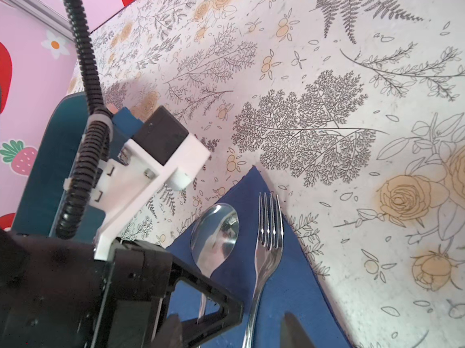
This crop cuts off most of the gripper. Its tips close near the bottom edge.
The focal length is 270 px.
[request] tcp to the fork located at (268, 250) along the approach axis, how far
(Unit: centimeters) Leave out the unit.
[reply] 9.9
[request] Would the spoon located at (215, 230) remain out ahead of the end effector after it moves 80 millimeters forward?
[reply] yes
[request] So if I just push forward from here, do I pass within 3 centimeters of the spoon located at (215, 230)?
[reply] no
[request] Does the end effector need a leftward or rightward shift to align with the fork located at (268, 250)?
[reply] right
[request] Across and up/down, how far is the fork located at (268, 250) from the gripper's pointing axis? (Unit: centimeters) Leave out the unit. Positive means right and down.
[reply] [3.1, 5.4]
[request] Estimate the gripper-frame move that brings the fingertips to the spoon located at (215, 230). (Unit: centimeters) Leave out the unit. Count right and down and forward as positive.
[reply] [-1.1, 6.2, 13.4]
